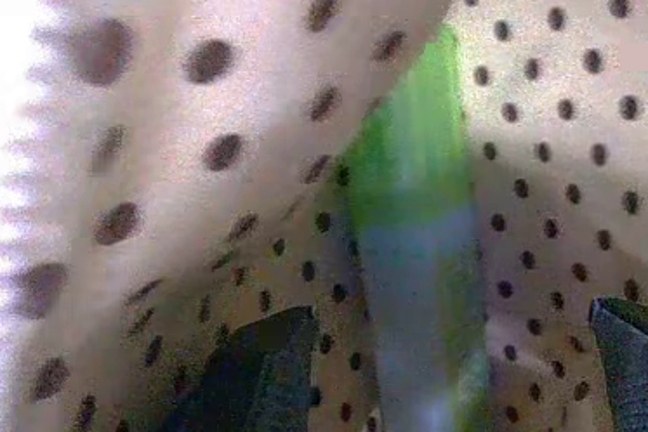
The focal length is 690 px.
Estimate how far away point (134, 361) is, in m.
0.072
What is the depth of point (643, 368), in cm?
8.8
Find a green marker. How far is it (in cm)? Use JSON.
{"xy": [421, 372], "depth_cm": 13.4}
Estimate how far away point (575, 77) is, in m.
0.110
